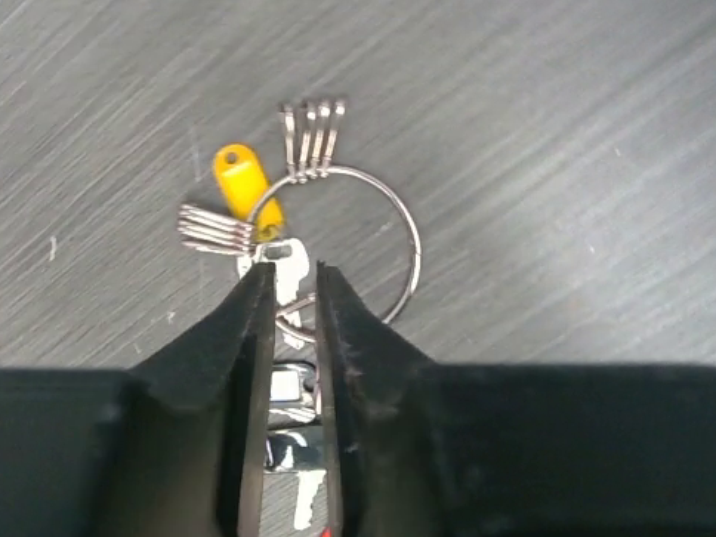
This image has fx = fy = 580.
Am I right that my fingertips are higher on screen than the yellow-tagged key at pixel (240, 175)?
No.
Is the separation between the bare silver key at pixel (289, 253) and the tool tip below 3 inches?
No.
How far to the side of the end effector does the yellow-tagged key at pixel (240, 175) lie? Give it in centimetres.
2.7 centimetres to the left.
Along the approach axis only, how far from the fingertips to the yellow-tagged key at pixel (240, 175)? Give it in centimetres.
Around 10.6 centimetres.
